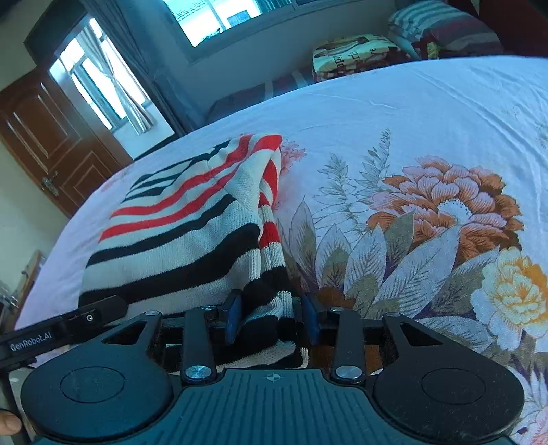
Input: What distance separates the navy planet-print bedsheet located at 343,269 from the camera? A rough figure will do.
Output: I can't see the navy planet-print bedsheet here.
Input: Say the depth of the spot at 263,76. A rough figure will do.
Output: 61 inches
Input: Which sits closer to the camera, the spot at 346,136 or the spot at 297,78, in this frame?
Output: The spot at 346,136
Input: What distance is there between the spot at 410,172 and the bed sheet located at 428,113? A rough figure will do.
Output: 4 inches
